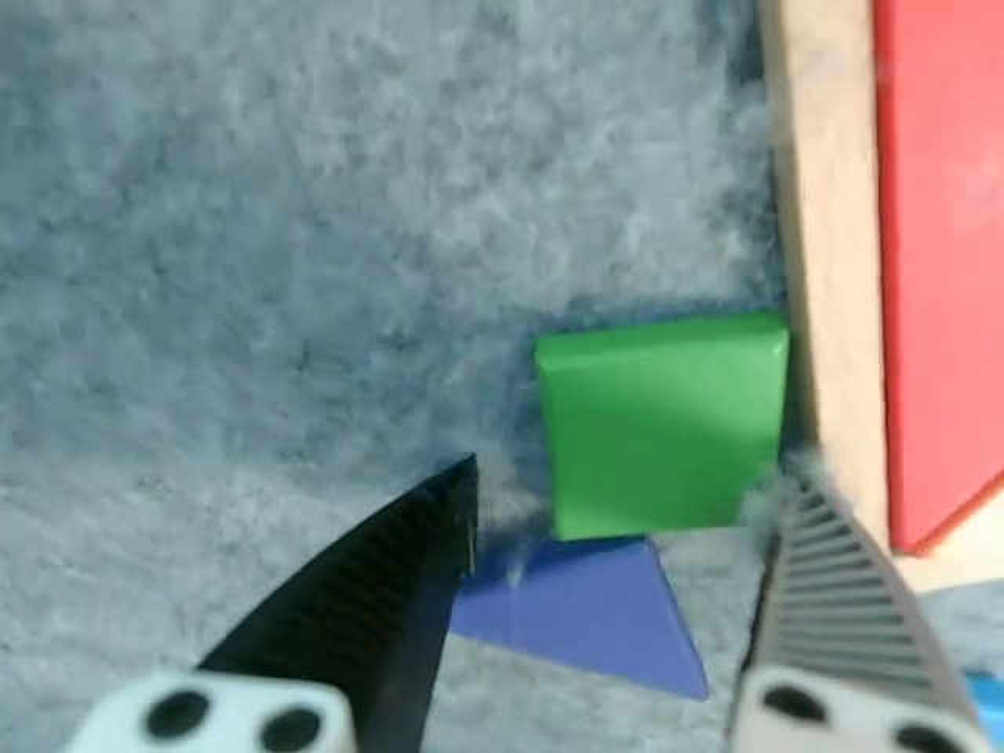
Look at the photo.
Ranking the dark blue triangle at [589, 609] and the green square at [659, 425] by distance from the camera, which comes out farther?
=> dark blue triangle
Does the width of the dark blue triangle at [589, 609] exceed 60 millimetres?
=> No.
